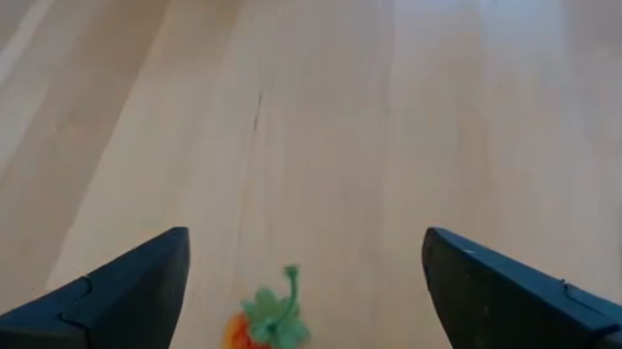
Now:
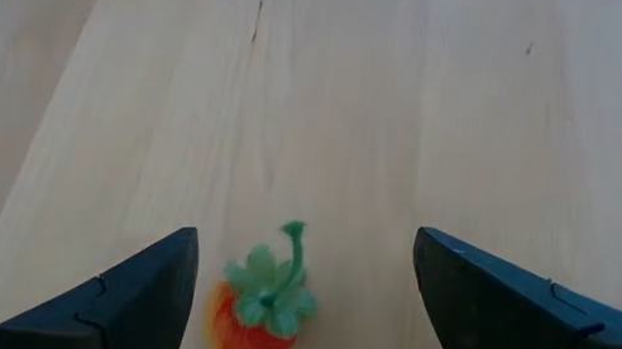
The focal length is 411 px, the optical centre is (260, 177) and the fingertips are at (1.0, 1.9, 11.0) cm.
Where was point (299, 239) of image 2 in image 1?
[295, 279]
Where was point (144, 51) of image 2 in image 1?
[171, 133]
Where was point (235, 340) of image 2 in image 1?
out of view
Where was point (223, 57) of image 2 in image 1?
[231, 140]
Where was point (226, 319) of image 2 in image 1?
[241, 341]
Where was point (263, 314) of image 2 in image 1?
[269, 336]
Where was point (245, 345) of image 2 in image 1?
out of view
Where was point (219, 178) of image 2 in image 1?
[230, 235]
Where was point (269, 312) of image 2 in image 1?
[273, 335]
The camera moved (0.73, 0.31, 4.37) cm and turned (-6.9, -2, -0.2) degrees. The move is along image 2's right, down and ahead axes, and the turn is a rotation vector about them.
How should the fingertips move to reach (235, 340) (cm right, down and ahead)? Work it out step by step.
In image 1: out of view, so can't triangulate
Estimated depth ≈ 11.1 cm
Right of the camera = (x - centre x) * depth / focal length = (235 - 260) * 11.1 / 411 = -0.7 cm
Down from the camera = (y - centre y) * depth / focal length = (340 - 177) * 11.1 / 411 = 4.4 cm
From the fingertips = (right, down, depth) - fingertips = (-0.7, 4.4, 11.1) - (1.0, 1.9, 11.0) = (-1.7, 2.5, 0.1) cm
Would the fingertips close on that exact spot? no
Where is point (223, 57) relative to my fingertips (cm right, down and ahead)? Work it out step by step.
In image 1: (231, 140)
Lens distortion: small
Corrected for the turn = (231, 140) rotated by (6.9, 2, 0.2) degrees = (245, 89)
Shift in y = 89 - 57 = 32 px
Pixels from centre = 89 - 177 = -88 px
Depth = (focal length * move down - pixels from centre * move ahead) / shift = (411 * 0.31 - (-88) * 4.37) / 32 = (127.41 - (-384.56)) / 32 = 511.97 / 32 = 16.0 cm
Right of the camera = (x - centre x) * depth / focal length = (223 - 260) * 16.0 / 411 = -1.4 cm
Down from the camera = (y - centre y) * depth / focal length = (57 - 177) * 16.0 / 411 = -4.7 cm
From the fingertips = (right, down, depth) - fingertips = (-1.4, -4.7, 16.0) - (1.0, 1.9, 11.0) = (-2.4, -6.6, 5.0) cm
Would the fingertips close on that exact spot? no
